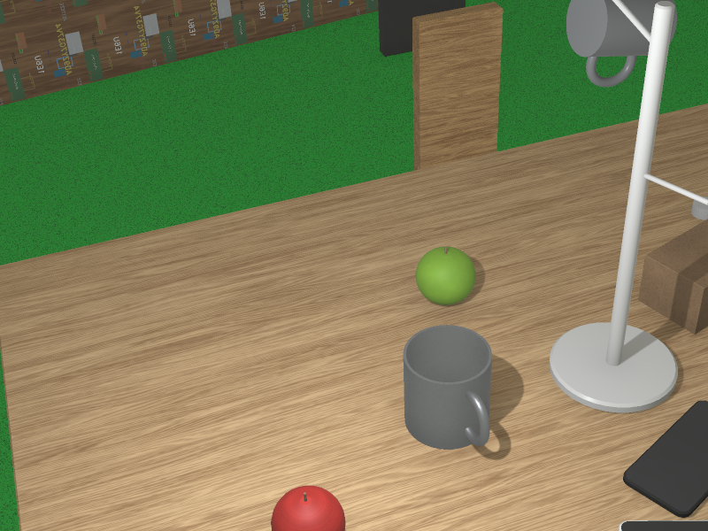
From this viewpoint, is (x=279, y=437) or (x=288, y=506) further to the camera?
(x=279, y=437)

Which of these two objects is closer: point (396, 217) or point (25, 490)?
point (25, 490)

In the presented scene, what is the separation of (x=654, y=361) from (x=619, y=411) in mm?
85

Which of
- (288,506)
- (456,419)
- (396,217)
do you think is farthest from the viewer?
(396,217)

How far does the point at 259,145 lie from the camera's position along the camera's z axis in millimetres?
2948

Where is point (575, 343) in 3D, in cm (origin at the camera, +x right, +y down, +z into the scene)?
(25.7, 9.1, 117.5)

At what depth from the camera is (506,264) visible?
1.325m

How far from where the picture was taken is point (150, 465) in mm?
1073

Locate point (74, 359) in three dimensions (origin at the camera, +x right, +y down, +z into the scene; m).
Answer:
(-0.334, 0.113, 1.214)

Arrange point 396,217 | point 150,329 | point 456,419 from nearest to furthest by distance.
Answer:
1. point 456,419
2. point 150,329
3. point 396,217

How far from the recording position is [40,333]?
4.123 feet

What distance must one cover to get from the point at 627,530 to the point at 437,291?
0.376m

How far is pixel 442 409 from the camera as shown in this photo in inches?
40.83

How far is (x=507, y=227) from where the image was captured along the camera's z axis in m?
1.393

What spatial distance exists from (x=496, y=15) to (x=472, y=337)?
1.620 m

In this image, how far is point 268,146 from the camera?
2.942m

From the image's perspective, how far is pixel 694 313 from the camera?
1184 mm

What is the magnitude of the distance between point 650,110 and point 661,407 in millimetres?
345

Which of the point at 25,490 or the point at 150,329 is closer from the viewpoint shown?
the point at 25,490

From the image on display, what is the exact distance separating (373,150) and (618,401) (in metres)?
1.876

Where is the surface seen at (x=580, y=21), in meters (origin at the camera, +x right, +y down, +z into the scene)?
(0.226, -0.244, 1.014)

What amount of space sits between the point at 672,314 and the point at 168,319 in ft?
2.018

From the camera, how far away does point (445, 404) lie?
1032 millimetres
